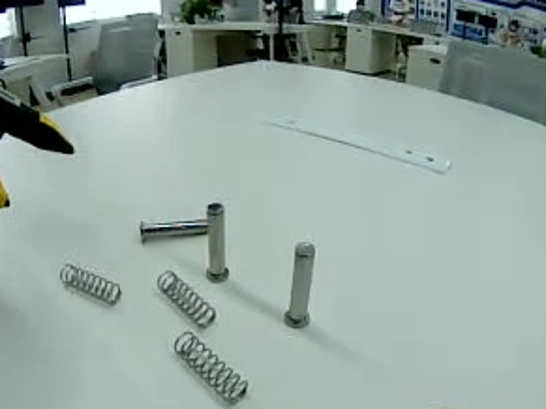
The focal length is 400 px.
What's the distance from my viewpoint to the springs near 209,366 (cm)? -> The camera sees the springs near 209,366 at a depth of 20.9 centimeters.
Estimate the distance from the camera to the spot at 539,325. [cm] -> The distance between the lens and the spot at 539,325 is 25.2 centimeters.
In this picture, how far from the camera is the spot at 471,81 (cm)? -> The spot at 471,81 sits 120.6 centimeters from the camera.
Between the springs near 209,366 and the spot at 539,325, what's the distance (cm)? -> The actual distance between the springs near 209,366 and the spot at 539,325 is close to 25.5 centimeters.
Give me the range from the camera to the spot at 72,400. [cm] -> The distance between the lens and the spot at 72,400 is 18.2 centimeters.
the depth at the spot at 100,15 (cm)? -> From the viewpoint of this photo, the spot at 100,15 is 437.5 centimeters away.
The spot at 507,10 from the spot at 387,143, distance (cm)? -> From the spot at 507,10 to the spot at 387,143 it is 739.7 centimeters.
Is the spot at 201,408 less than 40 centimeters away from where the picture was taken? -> yes
